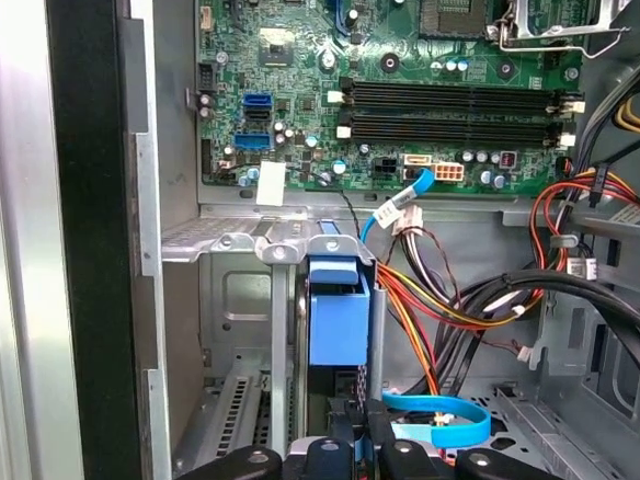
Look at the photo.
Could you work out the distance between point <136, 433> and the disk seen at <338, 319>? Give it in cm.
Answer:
7.7 centimeters
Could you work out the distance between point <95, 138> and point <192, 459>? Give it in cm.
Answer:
16.6 centimeters
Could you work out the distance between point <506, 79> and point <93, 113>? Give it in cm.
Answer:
25.1 centimeters
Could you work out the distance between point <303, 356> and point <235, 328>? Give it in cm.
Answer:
16.4 centimeters
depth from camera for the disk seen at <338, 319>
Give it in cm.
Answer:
15.4 centimeters
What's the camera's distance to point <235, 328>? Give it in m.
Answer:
0.313 meters
